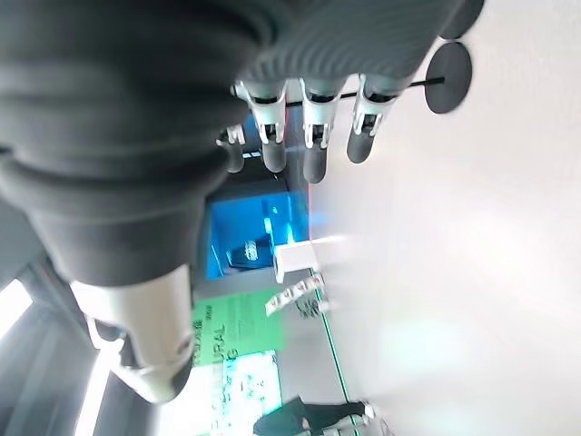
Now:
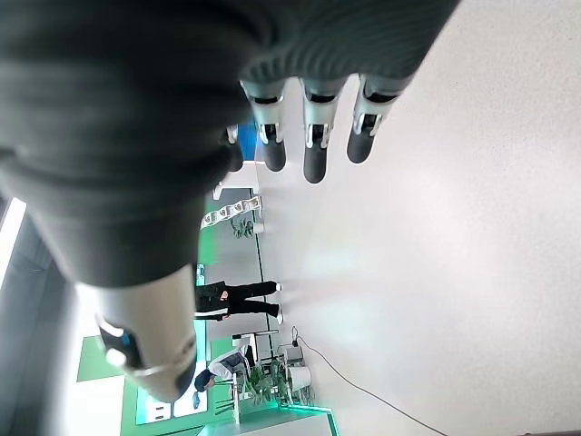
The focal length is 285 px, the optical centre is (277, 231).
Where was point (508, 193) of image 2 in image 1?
out of view
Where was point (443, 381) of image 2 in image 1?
out of view
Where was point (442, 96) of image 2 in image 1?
[487, 178]
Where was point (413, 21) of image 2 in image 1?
on the gripper
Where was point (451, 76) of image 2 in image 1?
[491, 160]
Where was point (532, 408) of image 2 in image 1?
out of view
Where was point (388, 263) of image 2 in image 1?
[480, 353]
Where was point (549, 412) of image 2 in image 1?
out of view
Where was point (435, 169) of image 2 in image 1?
[503, 249]
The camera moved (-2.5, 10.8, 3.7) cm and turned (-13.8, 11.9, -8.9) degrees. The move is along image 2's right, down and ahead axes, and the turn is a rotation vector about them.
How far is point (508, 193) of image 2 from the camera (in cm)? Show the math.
Same point in image 1: out of view, so can't triangulate
Estimated depth ≈ 62.2 cm
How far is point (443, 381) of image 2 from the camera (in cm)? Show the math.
Same point in image 1: out of view, so can't triangulate
Estimated depth ≈ 85.8 cm
